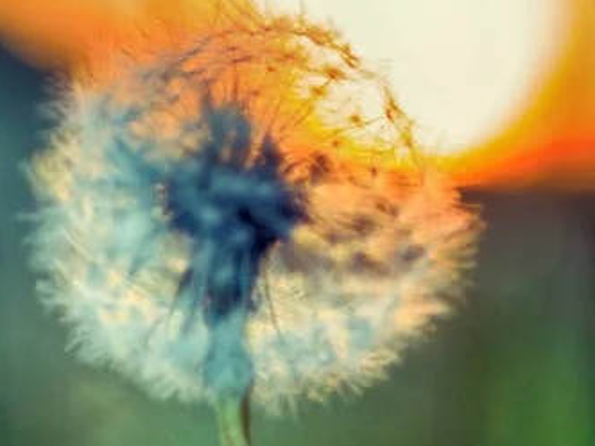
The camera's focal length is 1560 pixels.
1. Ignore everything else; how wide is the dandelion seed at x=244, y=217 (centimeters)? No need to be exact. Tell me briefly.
The estimated width of the dandelion seed at x=244, y=217 is 4 centimeters.
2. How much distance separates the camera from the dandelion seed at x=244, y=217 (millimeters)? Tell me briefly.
In this image, the depth of the dandelion seed at x=244, y=217 is roughly 156 millimeters.
